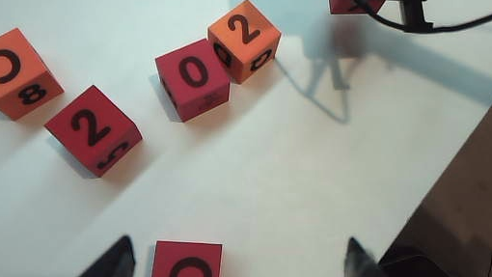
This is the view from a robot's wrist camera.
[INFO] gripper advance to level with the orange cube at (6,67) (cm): 26.1
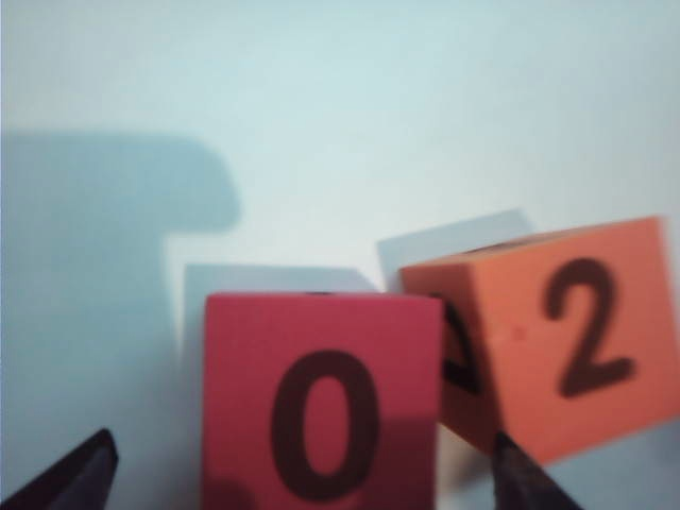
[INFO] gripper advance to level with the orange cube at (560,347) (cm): 2.4
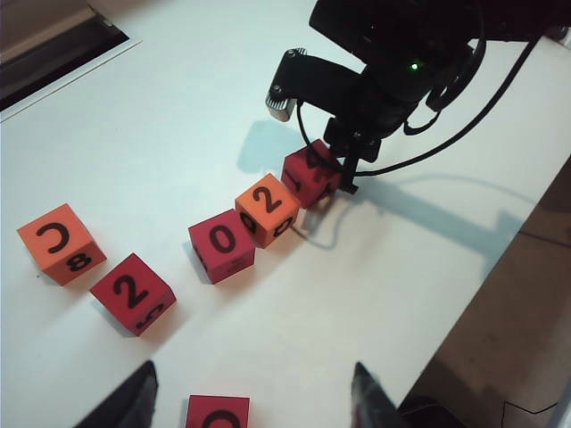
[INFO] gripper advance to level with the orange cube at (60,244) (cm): 25.4
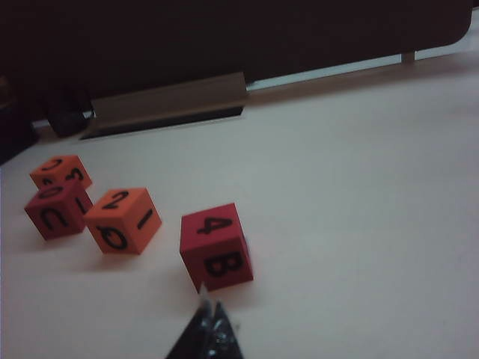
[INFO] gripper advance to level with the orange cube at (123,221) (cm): 20.8
